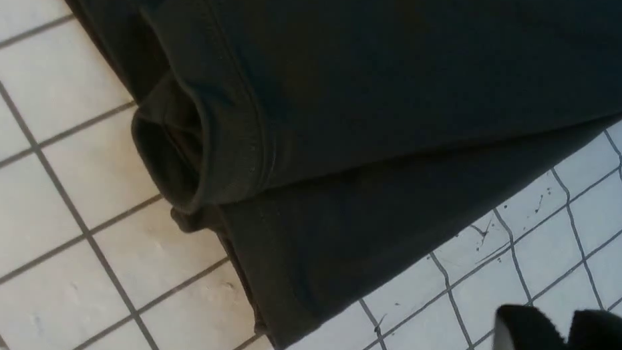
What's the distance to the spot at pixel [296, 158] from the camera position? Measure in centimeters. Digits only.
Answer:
21.6
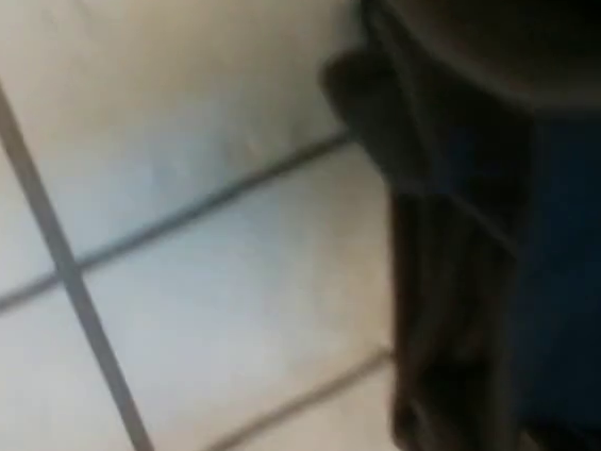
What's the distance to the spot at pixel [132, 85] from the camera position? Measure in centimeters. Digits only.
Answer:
10.4
